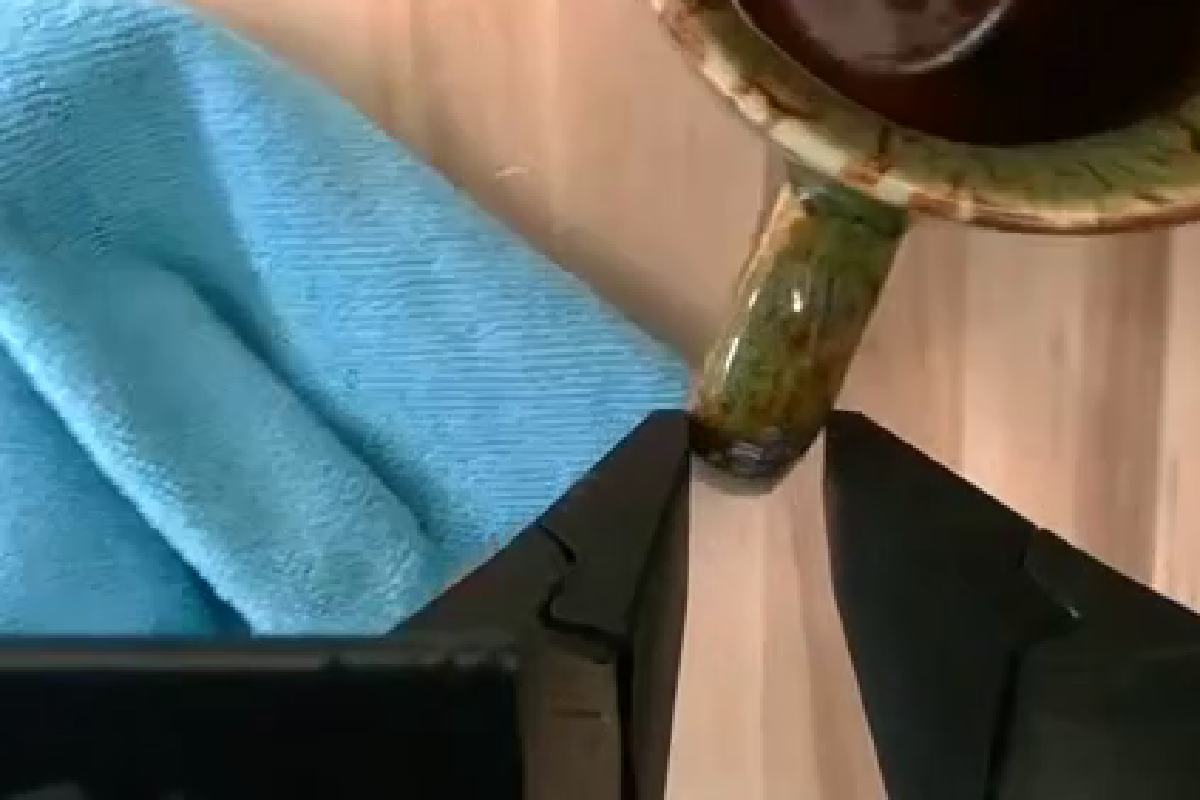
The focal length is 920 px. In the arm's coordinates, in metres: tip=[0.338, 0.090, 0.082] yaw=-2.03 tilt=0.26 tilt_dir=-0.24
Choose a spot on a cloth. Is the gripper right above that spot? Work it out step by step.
Cloth: at (191, 384)
Going straight down, the gripper lands at: (772, 457)
Offset right in the picture ≈ -0.113 m
Offset up in the picture ≈ -0.004 m
Picture right, in the arm's axes = (cos(yaw), sin(yaw)) = (cos(-2.03), sin(-2.03)) = (-0.443, -0.896)
Picture up, in the arm's axes = (-sin(yaw), cos(yaw)) = (0.896, -0.443)
Move = offset right × picture right + offset up × picture up = -0.113 × (-0.443, -0.896) + (-0.004) × (0.896, -0.443) = (0.046, 0.103) m
Goal = tip + move = (0.338, 0.090) + (0.046, 0.103) = (0.384, 0.193) m
Distance to move = √(0.046² + 0.103²) = 0.113 m
Lined up (within 0.02 m)? 0.113 ≥ 0.02, so no
